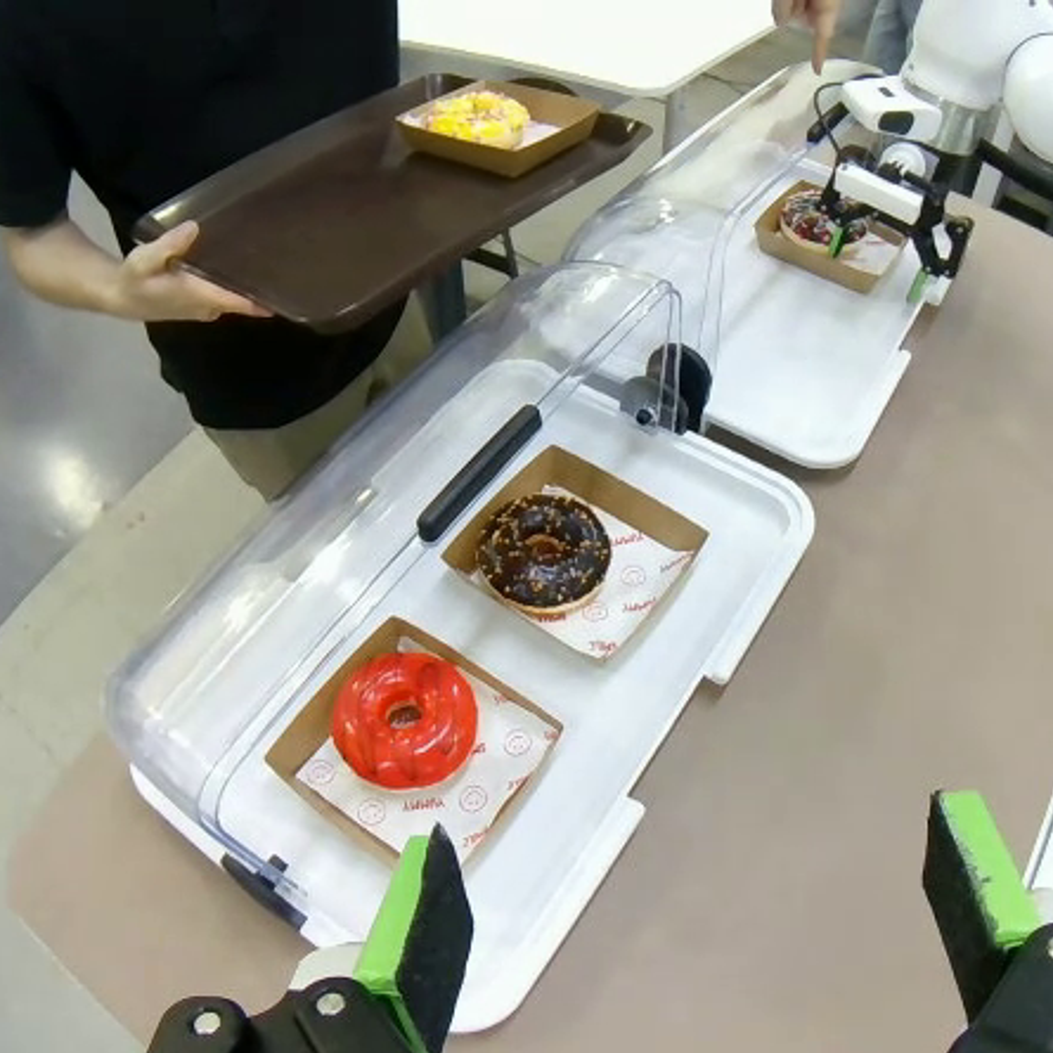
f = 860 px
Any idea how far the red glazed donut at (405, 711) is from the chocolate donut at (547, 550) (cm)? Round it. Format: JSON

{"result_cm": 15}

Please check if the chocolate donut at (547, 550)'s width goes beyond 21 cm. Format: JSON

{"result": false}

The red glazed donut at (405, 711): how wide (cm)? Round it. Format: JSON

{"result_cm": 9}

